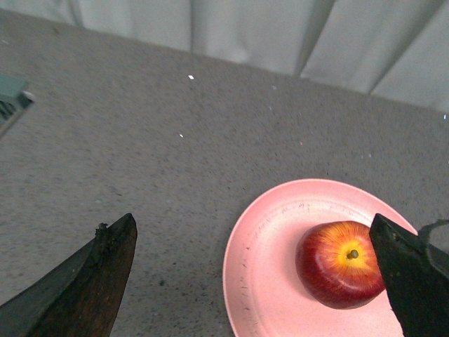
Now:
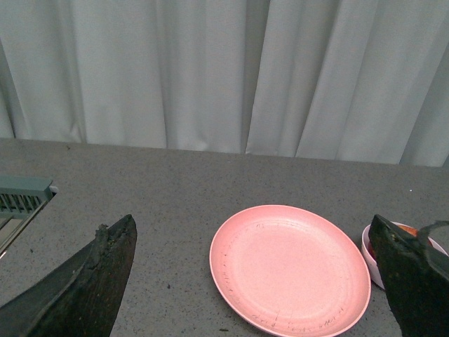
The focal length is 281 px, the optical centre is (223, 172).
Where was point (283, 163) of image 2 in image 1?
[351, 102]
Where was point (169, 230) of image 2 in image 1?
[174, 190]
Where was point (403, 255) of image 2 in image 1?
on the gripper
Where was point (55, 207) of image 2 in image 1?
[26, 126]
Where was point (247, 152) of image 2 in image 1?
[303, 75]
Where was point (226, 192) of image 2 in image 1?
[264, 139]
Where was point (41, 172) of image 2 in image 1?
[14, 66]
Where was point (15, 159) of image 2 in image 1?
out of view
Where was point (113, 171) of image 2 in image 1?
[111, 79]
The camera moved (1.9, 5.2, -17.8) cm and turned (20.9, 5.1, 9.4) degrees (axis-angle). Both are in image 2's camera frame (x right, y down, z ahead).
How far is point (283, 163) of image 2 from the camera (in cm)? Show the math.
Match in image 1: (351, 102)
Lens distortion: small
With the camera's turn undone = (351, 102) rotated by (-20.9, -5.1, -9.4) degrees = (314, 190)
Parallax in x = 314 - 283 = 31 px
Pixels from centre = 314 - 223 = 91 px
Depth = (focal length · move right - pixels from centre · move ahead) / parallax = (281 · 1.9 - 91 · (-17.8)) / 31 = (533.9 - (-1619.8)) / 31 = 2153.7 / 31 = 69.5 cm
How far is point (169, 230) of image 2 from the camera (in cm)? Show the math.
Match in image 1: (174, 190)
Lens distortion: small
With the camera's turn undone = (174, 190) rotated by (-20.9, -5.1, -9.4) degrees = (154, 313)
Parallax in y = 313 - 230 = 83 px
Pixels from centre = 313 - 172 = 141 px
Depth = (focal length · move down - pixels from centre · move ahead) / parallax = (281 · 5.2 - 141 · (-17.8)) / 83 = (1461.2 - (-2509.8)) / 83 = 3971 / 83 = 47.8 cm
